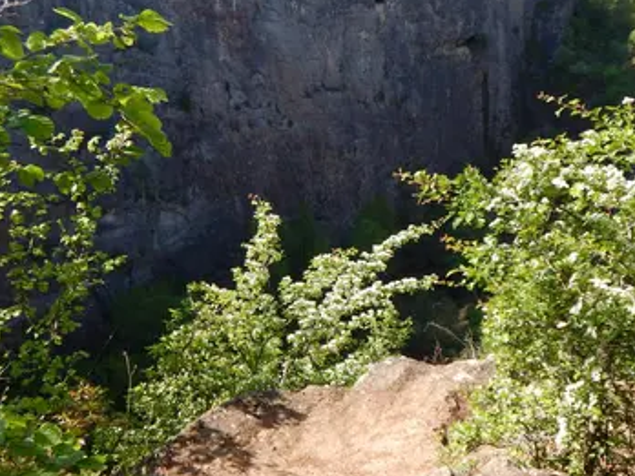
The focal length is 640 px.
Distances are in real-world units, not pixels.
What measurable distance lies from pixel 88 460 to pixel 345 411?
640cm

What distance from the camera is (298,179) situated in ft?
89.0

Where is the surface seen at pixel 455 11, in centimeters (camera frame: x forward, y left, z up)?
(2852, -632, 1037)

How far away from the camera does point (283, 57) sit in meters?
25.9

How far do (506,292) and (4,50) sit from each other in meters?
2.66

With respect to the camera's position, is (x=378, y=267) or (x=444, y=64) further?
(x=444, y=64)

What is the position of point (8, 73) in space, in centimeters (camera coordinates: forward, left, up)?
(201, 89, 48)

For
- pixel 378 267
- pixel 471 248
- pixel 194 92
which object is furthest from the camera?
pixel 194 92

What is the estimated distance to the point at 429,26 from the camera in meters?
28.1

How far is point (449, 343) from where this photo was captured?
17.7 metres

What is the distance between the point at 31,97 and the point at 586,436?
3.42 m

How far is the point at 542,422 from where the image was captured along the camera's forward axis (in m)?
3.76

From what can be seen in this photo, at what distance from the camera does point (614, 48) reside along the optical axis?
30.1 m

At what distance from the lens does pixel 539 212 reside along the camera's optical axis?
3.14 meters

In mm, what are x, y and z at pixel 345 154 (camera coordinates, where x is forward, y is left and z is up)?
(27803, -1294, 3657)

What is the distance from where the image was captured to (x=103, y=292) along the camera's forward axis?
23.2m

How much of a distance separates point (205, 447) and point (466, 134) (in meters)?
26.1

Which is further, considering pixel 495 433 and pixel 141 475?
pixel 141 475

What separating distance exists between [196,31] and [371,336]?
707 inches

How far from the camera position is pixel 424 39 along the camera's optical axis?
28.2 metres

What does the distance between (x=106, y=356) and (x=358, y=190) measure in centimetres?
1258

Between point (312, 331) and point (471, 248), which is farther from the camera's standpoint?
point (312, 331)

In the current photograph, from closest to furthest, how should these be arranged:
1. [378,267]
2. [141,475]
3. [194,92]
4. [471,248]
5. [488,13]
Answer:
[471,248] → [141,475] → [378,267] → [194,92] → [488,13]
